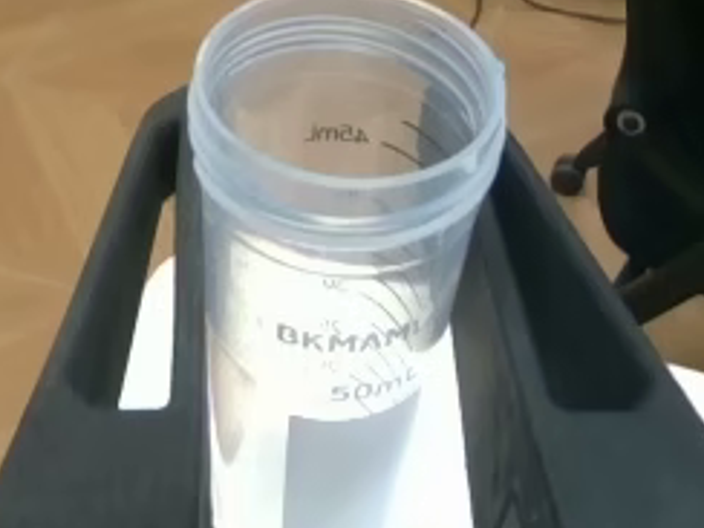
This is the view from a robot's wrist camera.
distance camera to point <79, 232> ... 134 centimetres.
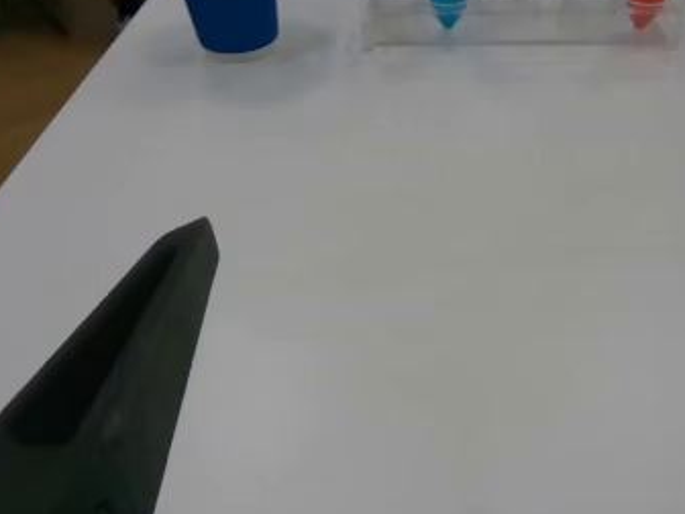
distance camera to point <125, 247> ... 35 centimetres.
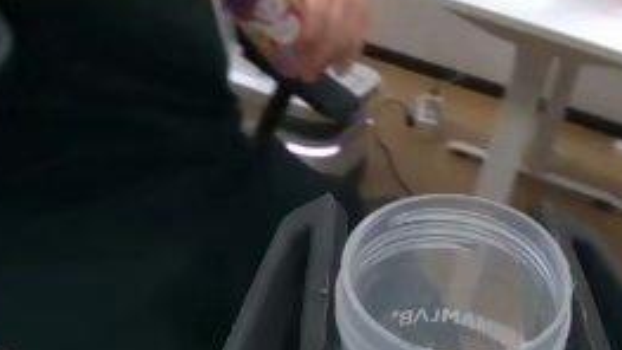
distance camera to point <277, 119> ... 112 centimetres.
